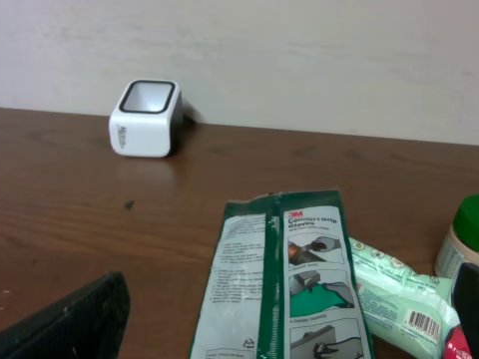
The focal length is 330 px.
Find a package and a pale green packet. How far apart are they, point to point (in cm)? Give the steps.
Package: at (280, 313), depth: about 25.3 cm
Pale green packet: at (411, 318), depth: about 25.4 cm
Difference in the image plane: about 10.3 cm
Depth difference = 25.4 - 25.3 = 0.1 cm
Straight-line distance = sqrt(difference in the image plane^2 + depth difference^2) = sqrt(10.3^2 + 0.1^2) = 10.3 cm
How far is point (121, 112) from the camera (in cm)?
46.7
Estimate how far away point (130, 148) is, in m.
0.479
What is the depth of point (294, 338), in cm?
23.4
